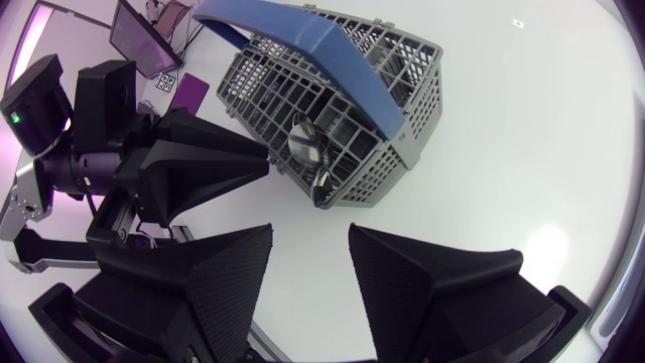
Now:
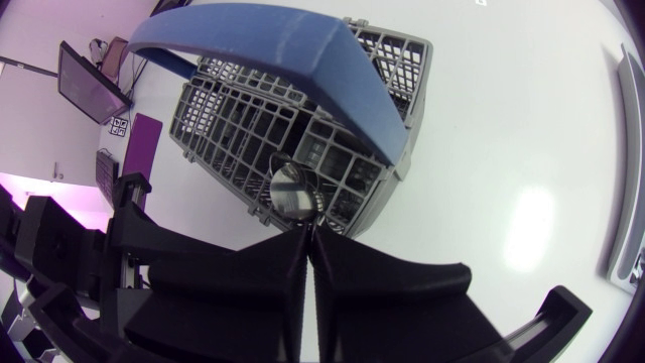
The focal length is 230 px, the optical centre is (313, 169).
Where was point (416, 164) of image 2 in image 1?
[427, 159]
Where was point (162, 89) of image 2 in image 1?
[213, 54]
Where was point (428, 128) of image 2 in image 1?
[444, 129]
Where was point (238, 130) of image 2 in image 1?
[275, 97]
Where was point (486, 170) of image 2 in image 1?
[490, 179]
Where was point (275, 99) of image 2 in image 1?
[309, 76]
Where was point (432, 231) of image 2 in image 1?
[429, 224]
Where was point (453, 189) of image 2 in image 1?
[455, 189]
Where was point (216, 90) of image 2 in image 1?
[263, 62]
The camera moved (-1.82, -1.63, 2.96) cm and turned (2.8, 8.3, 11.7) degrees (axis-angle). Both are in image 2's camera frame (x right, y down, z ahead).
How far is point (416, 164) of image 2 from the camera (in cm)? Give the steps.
Same point in image 1: (427, 159)
Lens distortion: too large to triangulate
Estimated depth ≈ 21.9 cm
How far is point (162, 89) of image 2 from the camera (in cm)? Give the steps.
Same point in image 1: (213, 54)
Lens distortion: too large to triangulate
Estimated depth ≈ 48.5 cm
